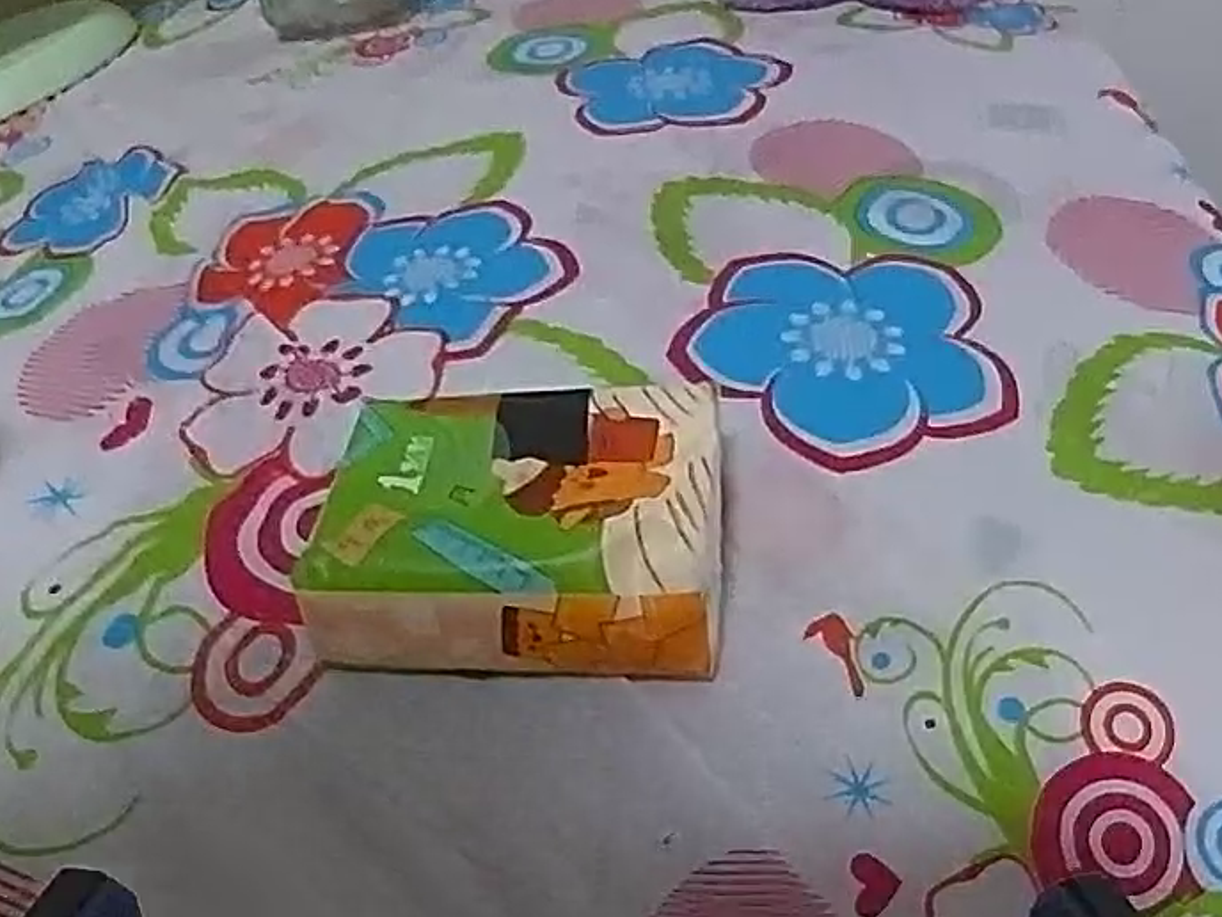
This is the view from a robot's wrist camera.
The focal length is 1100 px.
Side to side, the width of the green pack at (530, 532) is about 0.07 meters.
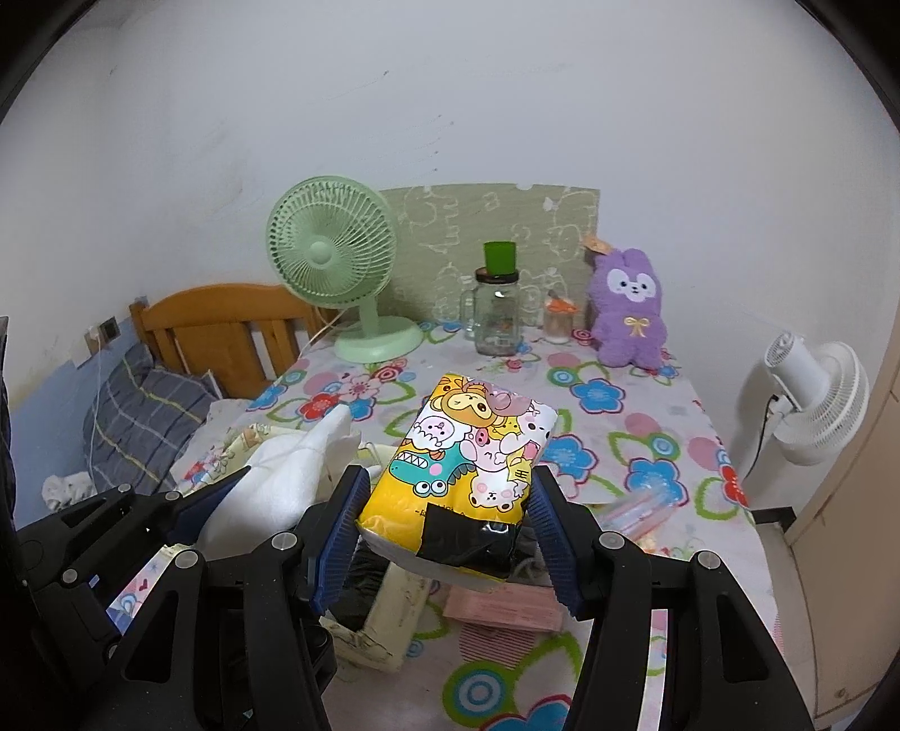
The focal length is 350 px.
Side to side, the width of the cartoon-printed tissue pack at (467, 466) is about 0.05 meters.
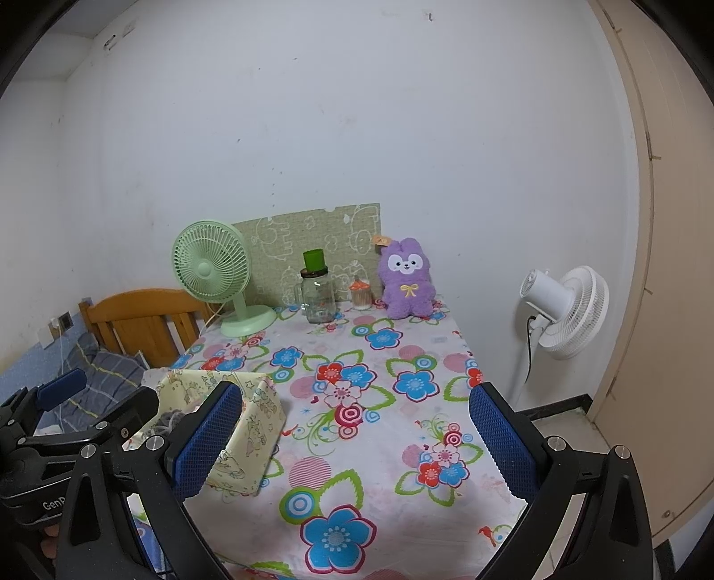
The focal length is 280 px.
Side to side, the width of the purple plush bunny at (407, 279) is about 0.13 meters.
